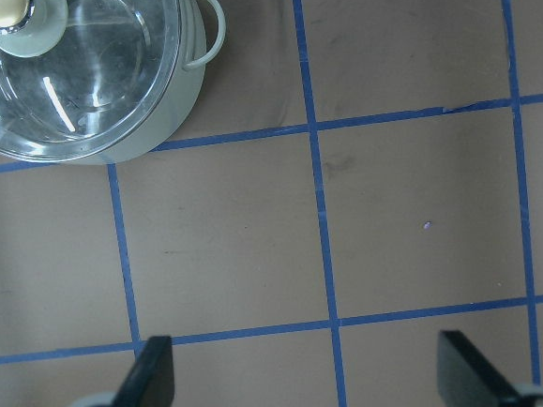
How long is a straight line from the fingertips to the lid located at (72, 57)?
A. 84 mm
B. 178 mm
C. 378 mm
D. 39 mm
C
